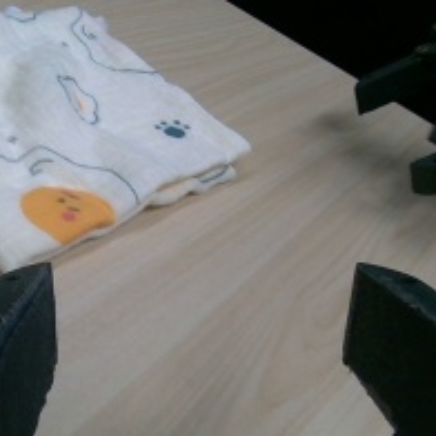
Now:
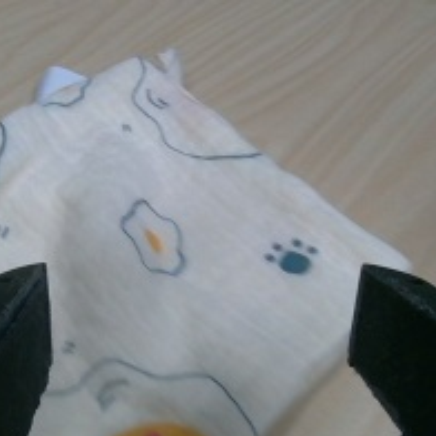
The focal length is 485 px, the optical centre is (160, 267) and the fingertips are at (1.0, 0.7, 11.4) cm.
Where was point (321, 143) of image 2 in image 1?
[202, 93]
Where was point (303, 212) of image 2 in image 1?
[182, 106]
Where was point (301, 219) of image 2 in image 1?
[181, 110]
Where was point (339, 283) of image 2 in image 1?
[203, 146]
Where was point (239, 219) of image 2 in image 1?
[139, 104]
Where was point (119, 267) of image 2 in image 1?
[53, 98]
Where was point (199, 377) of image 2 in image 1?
[103, 169]
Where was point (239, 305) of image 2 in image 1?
[134, 145]
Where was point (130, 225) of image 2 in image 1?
[64, 82]
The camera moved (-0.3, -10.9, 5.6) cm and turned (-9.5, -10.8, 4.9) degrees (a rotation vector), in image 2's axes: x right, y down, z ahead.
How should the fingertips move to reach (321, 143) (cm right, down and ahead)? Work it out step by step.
Match in image 1: (202, 93)
Lens distortion: small
With the camera's turn undone = (202, 93) rotated by (9.5, 10.8, -4.9) degrees = (283, -20)
Disparity in y = -20 - 143 = -163 px
Pixels from centre = -20 - 267 = -287 px
Depth = (focal length · move down - pixels from centre · move ahead) / disparity = (485 · (-10.9) - (-287) · 5.6) / (-163) = (-5286.5 - (-1607.2)) / (-163) = -3679.3 / (-163) = 22.6 cm
Right of the camera = (x - centre x) · depth / focal length = (321 - 160) · 22.6 / 485 = 7.5 cm
Down from the camera = (y - centre y) · depth / focal length = (143 - 267) · 22.6 / 485 = -5.8 cm
Offset = (right, down, depth) - fingertips = (7.5, -5.8, 22.6) - (1.0, 0.7, 11.4) = (6.5, -6.5, 11.2) cm
Between the fingers? no
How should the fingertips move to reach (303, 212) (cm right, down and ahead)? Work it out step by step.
Match in image 1: (182, 106)
Lens distortion: small
With the camera's turn undone = (182, 106) rotated by (9.5, 10.8, -4.9) degrees = (262, -1)
Disparity in y = -1 - 212 = -213 px
Pixels from centre = -1 - 267 = -268 px
Depth = (focal length · move down - pixels from centre · move ahead) / disparity = (485 · (-10.9) - (-268) · 5.6) / (-213) = (-5286.5 - (-1500.8)) / (-213) = -3785.7 / (-213) = 17.8 cm
Right of the camera = (x - centre x) · depth / focal length = (303 - 160) · 17.8 / 485 = 5.2 cm
Down from the camera = (y - centre y) · depth / focal length = (212 - 267) · 17.8 / 485 = -2.0 cm
Offset = (right, down, depth) - fingertips = (5.2, -2.0, 17.8) - (1.0, 0.7, 11.4) = (4.2, -2.7, 6.4) cm
Between the fingers? no
